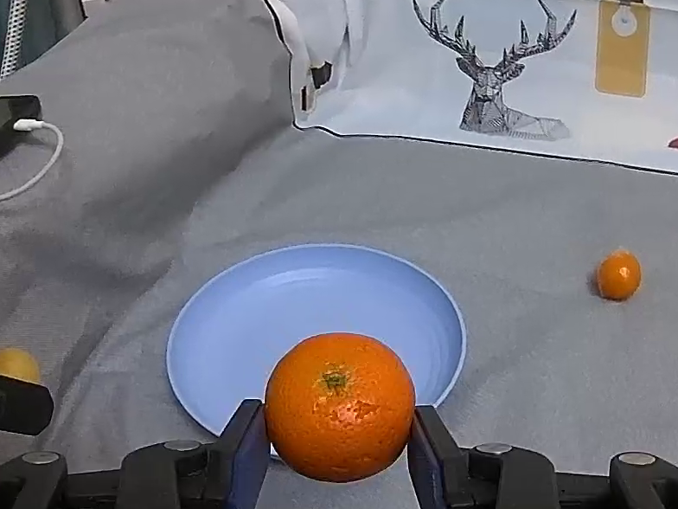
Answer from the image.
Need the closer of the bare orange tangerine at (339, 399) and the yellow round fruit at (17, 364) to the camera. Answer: the bare orange tangerine
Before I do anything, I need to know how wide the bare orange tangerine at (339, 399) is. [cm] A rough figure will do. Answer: 3cm
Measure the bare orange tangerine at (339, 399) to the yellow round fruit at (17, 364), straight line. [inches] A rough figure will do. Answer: 6in
